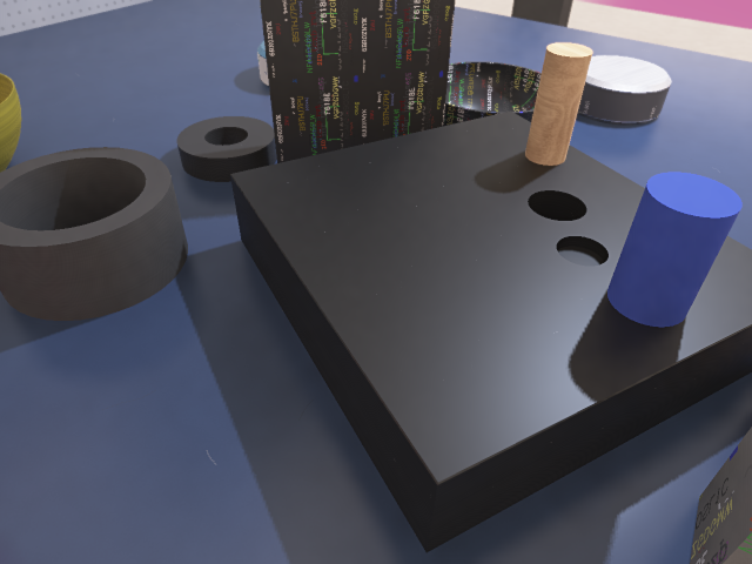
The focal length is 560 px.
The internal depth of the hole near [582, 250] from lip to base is 0.6 cm.
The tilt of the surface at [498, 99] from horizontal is 49 deg.
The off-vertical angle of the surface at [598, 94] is 0 deg.
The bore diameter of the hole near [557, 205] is 3.1 cm.
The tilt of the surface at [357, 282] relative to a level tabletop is 0 deg.
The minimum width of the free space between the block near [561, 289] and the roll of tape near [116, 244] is 3.2 cm.
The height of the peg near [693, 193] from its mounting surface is 5.3 cm.
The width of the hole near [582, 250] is 2.4 cm.
